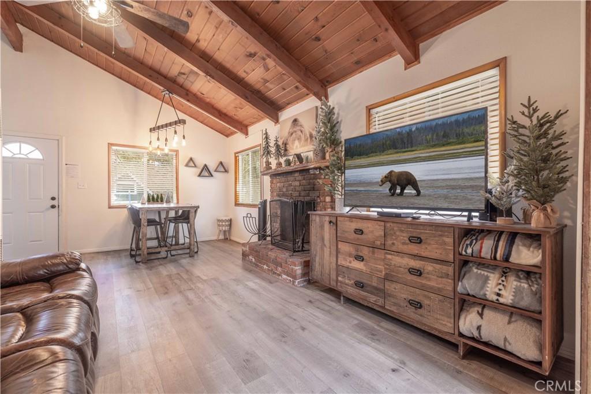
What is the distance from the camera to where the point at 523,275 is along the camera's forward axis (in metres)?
1.65

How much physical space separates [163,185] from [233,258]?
2.45m

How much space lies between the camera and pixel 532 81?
6.48ft

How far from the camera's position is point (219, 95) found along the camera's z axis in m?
4.75

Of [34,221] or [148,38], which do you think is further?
[34,221]

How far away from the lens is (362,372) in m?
1.69

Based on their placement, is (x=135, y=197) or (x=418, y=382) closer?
(x=418, y=382)

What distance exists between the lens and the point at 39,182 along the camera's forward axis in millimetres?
4473

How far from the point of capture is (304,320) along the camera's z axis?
232 centimetres

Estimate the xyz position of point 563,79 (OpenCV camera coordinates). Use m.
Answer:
(1.85, -0.81, 1.85)

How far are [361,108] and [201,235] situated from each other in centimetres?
452

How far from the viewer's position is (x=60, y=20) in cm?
376

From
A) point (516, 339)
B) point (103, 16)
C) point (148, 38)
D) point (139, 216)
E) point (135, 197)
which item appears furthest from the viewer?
point (135, 197)

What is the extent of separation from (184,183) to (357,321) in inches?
189

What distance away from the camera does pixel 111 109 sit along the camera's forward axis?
5086 millimetres

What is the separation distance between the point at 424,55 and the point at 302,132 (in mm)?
1911

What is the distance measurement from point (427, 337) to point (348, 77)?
2.92 metres

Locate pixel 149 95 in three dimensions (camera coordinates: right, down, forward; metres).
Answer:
(-2.97, -2.06, 5.44)

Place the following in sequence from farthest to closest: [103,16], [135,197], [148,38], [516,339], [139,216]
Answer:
[135,197], [139,216], [148,38], [103,16], [516,339]

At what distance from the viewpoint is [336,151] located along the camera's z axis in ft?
11.1

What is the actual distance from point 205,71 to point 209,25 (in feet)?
2.30

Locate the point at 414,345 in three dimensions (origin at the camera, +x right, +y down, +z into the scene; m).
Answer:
(0.88, 1.09, 1.97)

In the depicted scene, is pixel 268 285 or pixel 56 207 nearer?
pixel 268 285
